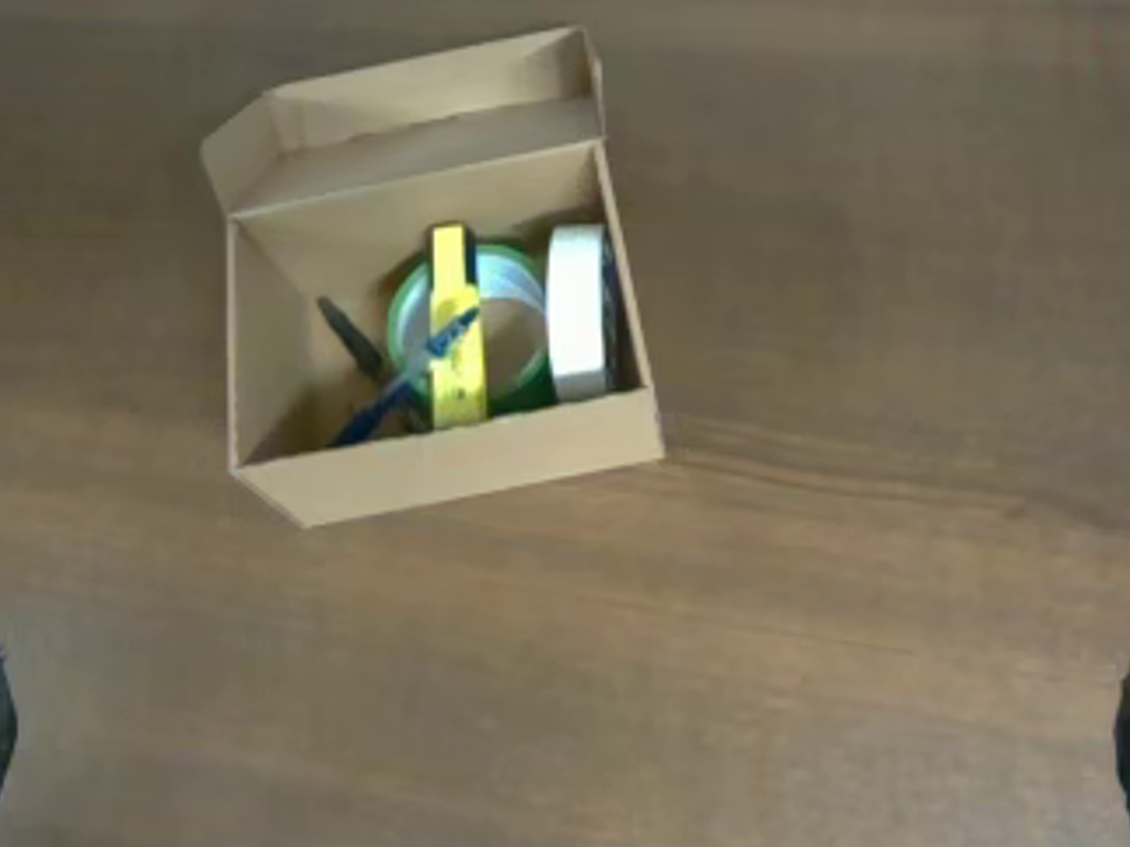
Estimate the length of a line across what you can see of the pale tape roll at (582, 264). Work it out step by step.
True span ≈ 8.4 cm
Edge pixels: (580, 225), (580, 400)
Apparent span = 400 - 225 = 175 px
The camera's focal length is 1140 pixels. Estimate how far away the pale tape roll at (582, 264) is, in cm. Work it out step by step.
Depth = focal length × true span / apparent span = 1140 × 8.4 / 175 = 54.7 cm
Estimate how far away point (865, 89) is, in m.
0.675
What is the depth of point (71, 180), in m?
0.722
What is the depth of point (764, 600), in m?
0.545
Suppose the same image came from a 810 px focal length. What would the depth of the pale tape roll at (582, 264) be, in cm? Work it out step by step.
Depth = focal length × true span / apparent span = 810 × 8.4 / 175 = 38.9 cm
